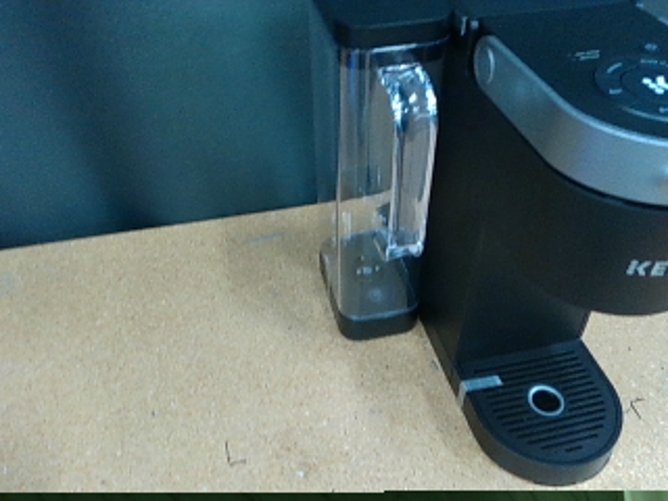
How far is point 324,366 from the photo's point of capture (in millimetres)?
573

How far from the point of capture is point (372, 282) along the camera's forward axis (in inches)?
21.98

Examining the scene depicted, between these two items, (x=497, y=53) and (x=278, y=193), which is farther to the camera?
(x=278, y=193)

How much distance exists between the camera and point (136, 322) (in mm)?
610

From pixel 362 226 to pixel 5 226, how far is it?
418mm

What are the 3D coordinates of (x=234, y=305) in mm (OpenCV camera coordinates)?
(-107, 55, 626)

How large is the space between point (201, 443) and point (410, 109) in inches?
12.31

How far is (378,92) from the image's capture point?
0.411 metres

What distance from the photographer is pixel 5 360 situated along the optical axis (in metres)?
0.577

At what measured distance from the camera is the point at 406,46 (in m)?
0.401

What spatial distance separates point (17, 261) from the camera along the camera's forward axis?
67.1 centimetres

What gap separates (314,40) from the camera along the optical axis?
0.464 meters

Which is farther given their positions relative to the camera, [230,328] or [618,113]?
[230,328]

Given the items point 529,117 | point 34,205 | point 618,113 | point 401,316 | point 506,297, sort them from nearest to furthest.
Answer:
point 618,113 < point 529,117 < point 506,297 < point 401,316 < point 34,205

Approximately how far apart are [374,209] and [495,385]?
0.582 feet

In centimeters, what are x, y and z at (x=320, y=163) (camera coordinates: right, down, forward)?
(-2.0, -7.3, 54.0)

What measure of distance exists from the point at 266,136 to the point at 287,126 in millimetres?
25

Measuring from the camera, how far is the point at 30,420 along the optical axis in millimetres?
531

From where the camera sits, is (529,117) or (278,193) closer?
(529,117)

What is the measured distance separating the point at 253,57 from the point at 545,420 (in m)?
0.421

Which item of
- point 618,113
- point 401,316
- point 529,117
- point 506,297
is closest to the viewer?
point 618,113

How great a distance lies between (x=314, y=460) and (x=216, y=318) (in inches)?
7.00

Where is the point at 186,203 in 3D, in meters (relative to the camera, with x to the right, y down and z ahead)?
(-0.176, -0.052, 0.716)
